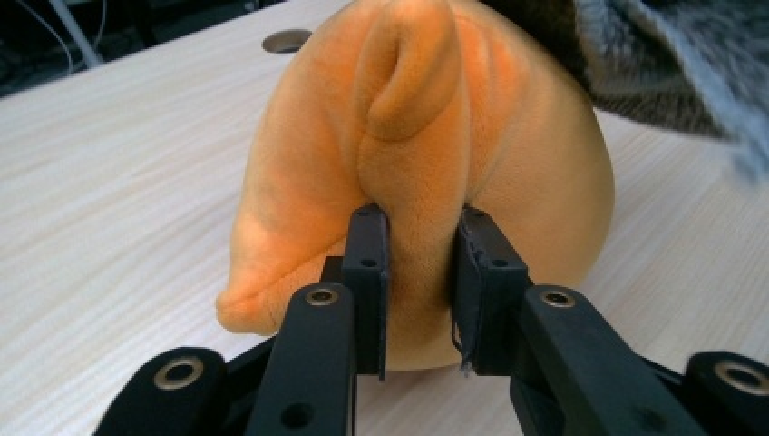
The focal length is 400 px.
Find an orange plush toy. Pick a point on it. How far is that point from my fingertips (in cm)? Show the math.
Where the fingertips would meet: at (418, 244), depth ≈ 11.4 cm
Orange plush toy: at (428, 118), depth ≈ 8.4 cm
Ahead = object depth - fingertip depth = 8.4 - 11.4 = -3.0 cm
Right of the fingertips ≈ 0.0 cm
Down from the fingertips ≈ -2.9 cm
Distance = sqrt(ahead^2 + right^2 + down^2) = sqrt((-3.0)^2 + 0.0^2 + (-2.9)^2) = 4.2 cm
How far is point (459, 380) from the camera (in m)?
0.158
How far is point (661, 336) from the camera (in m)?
0.167
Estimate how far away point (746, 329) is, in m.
0.167
